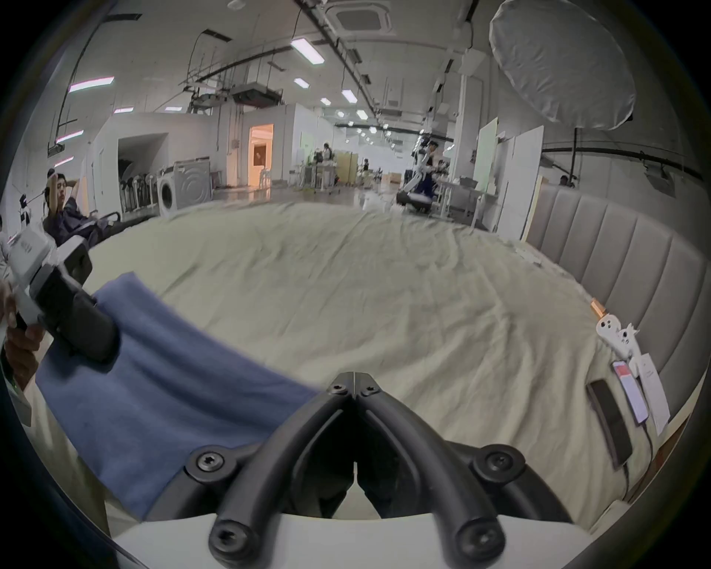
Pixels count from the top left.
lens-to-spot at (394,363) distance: 22 cm
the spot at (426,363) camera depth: 22 cm
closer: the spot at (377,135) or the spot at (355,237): the spot at (355,237)
